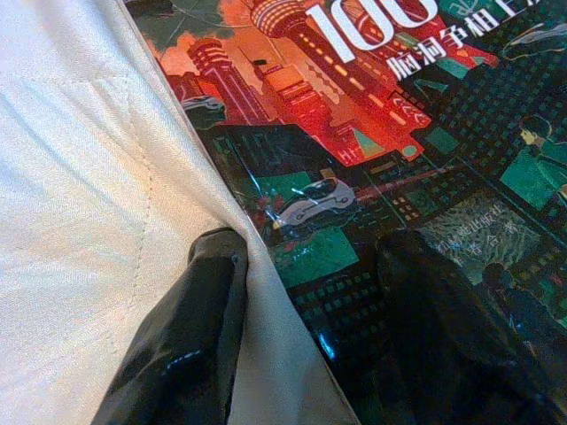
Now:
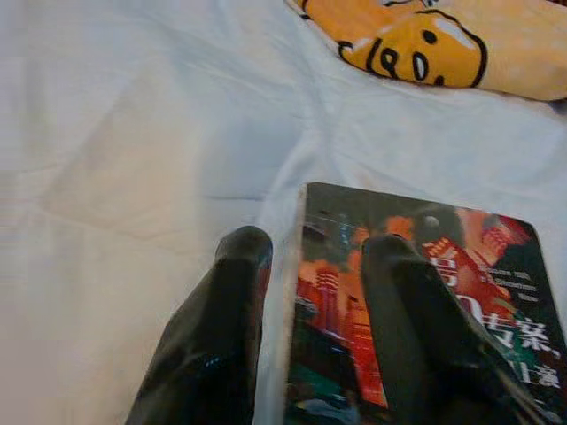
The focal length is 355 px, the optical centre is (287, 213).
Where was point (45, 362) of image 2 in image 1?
out of view
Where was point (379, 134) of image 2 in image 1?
out of view
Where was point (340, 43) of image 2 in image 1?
out of view
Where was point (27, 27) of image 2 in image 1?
out of view
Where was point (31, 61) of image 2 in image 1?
out of view
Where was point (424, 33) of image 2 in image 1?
out of view
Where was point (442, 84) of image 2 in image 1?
out of view
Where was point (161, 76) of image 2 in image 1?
out of view
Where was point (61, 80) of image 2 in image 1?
out of view
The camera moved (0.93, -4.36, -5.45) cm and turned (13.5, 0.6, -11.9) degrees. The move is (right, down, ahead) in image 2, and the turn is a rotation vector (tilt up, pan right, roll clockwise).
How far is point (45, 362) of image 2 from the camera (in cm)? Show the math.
Same point in image 1: out of view, so can't triangulate
Depth by eye ~ 13.9 cm
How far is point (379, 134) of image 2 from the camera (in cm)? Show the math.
Same point in image 1: out of view, so can't triangulate
Depth by eye ~ 25.7 cm
